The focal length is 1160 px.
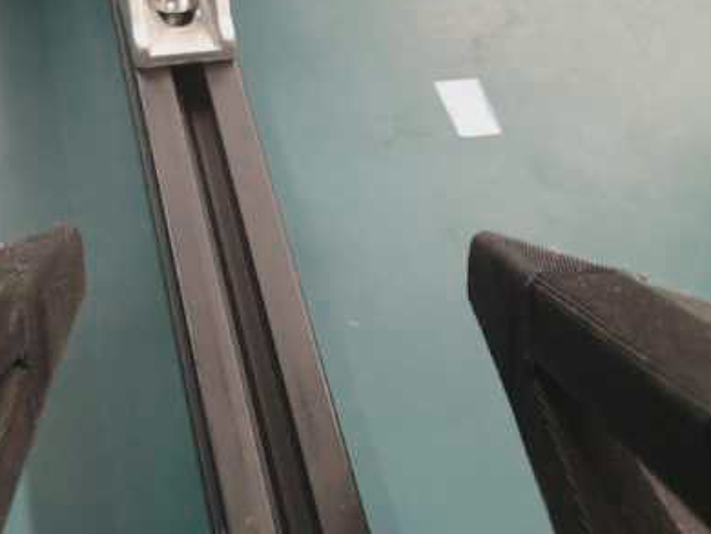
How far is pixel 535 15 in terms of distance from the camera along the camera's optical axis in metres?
0.29

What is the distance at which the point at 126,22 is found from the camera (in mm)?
212

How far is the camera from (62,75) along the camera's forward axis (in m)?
0.25

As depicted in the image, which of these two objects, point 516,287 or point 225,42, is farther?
point 225,42

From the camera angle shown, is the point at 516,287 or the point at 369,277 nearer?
the point at 516,287

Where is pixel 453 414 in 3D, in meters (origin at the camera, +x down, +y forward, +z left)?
(0.027, 0.218, -0.018)

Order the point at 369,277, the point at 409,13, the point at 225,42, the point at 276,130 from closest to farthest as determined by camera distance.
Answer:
the point at 225,42 → the point at 369,277 → the point at 276,130 → the point at 409,13

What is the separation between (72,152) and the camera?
23.9 centimetres

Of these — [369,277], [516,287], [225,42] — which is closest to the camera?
[516,287]

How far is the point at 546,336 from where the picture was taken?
0.14m

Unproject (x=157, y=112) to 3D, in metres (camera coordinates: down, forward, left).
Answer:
(-0.027, 0.200, 0.034)

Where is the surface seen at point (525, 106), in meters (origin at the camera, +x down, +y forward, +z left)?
(-0.037, 0.269, -0.039)

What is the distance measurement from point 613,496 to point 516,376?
23 mm

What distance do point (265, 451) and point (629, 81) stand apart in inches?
6.10

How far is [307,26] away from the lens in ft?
0.90

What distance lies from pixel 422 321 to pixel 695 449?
0.419 feet

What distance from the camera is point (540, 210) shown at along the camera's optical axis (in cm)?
25.1

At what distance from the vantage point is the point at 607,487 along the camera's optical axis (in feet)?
0.44

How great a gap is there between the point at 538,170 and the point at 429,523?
0.09 metres

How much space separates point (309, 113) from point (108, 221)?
0.06 m

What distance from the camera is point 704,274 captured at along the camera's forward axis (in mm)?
247

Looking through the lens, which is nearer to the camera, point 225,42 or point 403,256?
point 225,42

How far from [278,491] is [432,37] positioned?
5.87 inches
